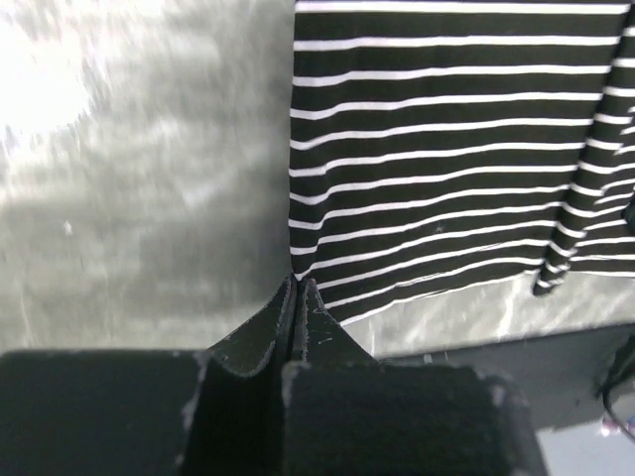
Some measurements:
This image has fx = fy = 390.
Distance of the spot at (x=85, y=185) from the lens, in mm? The camera is 119 millimeters from the spot at (x=85, y=185).
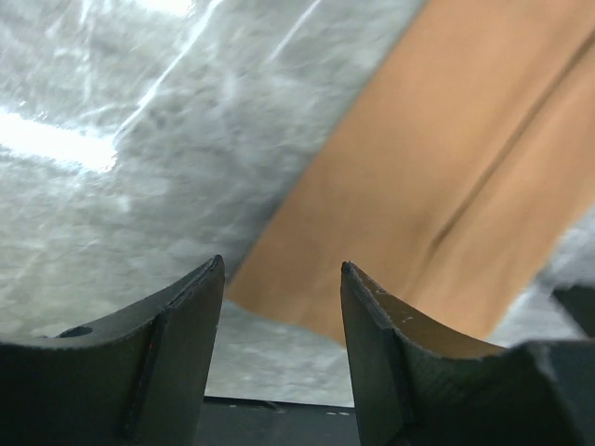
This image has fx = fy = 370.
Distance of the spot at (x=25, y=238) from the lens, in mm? The camera is 155 millimeters from the spot at (x=25, y=238).
